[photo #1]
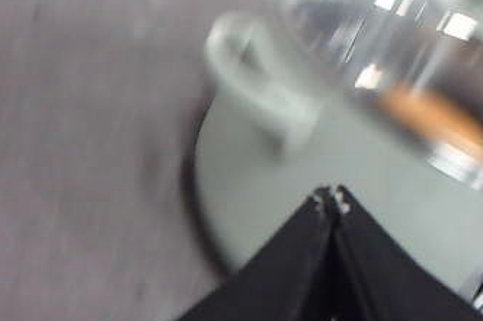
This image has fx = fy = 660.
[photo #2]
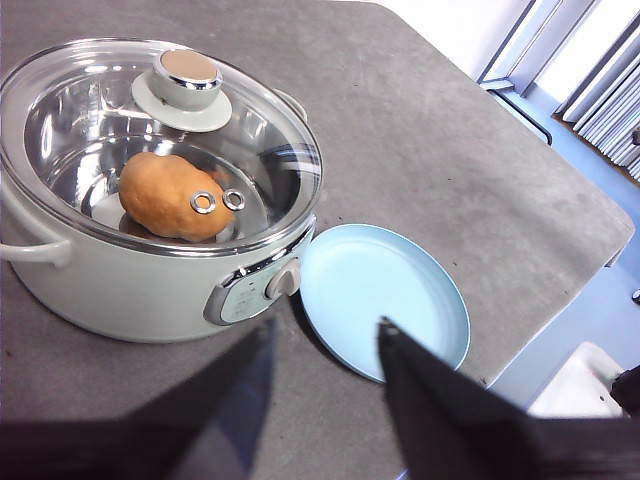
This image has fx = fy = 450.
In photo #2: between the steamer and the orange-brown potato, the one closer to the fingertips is the steamer.
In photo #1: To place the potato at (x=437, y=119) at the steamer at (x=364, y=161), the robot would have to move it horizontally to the left in the image.
